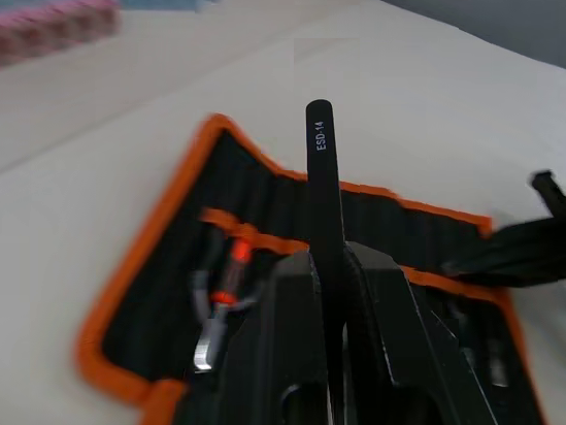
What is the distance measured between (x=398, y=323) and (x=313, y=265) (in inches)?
0.94

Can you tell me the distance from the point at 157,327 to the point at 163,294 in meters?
0.016

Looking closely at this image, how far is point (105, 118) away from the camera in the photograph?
11.14 inches

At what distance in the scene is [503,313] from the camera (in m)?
0.211

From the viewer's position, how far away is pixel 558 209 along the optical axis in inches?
8.14

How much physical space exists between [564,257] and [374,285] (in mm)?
187

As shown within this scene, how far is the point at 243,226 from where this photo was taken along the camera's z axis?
0.223 m

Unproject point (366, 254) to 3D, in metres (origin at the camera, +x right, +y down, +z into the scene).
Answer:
(0.017, 0.009, 0.084)

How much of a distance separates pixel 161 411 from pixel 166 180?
13.3 centimetres

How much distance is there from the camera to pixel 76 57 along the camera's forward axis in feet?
1.093

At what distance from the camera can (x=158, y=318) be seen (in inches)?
6.95

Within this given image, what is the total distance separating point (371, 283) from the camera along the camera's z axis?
7.0cm

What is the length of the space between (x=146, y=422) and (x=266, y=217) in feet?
0.402

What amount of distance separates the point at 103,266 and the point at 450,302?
6.99 inches

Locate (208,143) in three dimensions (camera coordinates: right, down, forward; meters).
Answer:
(-0.046, -0.042, 0.253)

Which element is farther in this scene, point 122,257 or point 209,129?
point 209,129

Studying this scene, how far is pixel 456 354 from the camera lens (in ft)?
0.197

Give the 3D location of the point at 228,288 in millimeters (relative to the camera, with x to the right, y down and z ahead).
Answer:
(-26, 36, 192)

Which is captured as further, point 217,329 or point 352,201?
point 352,201

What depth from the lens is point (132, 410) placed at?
14.7 centimetres
